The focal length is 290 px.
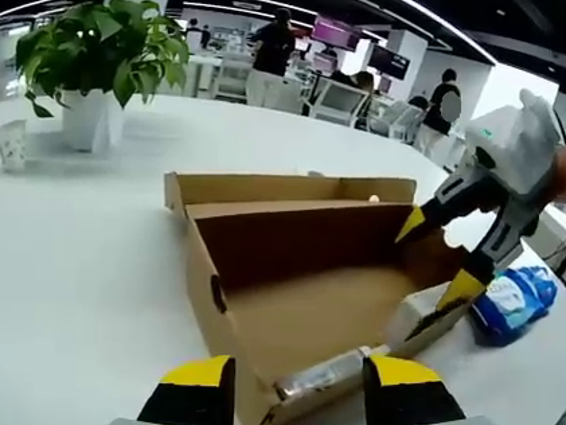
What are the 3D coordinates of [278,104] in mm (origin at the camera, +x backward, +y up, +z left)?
(-2844, 1141, 54)

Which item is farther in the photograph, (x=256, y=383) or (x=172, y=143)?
(x=172, y=143)

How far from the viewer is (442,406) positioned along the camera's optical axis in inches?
2.42

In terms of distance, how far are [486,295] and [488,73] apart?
6.160 metres

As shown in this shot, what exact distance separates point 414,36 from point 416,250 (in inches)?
272.52

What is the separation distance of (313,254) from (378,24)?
7.424m

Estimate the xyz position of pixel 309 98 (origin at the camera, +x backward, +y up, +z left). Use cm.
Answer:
(-269.8, 114.9, -25.6)

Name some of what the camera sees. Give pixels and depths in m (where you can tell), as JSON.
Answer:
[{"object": "carton", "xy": [420, 311], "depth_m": 0.219}, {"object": "small cup", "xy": [12, 143]}, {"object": "bottle", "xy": [326, 375], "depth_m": 0.186}, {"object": "cardboard shoe box", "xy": [307, 277], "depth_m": 0.316}, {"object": "blue-and-white soft pack", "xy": [514, 304], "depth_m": 0.299}, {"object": "potted plant", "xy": [102, 49], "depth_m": 0.331}]

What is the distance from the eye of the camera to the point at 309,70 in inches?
120.46

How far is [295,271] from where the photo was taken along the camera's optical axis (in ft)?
1.029

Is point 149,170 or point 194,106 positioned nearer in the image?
point 149,170

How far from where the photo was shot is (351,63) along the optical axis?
4.475 metres

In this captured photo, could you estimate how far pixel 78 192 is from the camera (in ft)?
1.131

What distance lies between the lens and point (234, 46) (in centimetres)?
497.9

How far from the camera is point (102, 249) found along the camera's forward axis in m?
0.273

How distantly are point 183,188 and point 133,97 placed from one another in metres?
0.771

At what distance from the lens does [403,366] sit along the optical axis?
0.089 meters

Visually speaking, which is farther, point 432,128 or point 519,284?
point 432,128
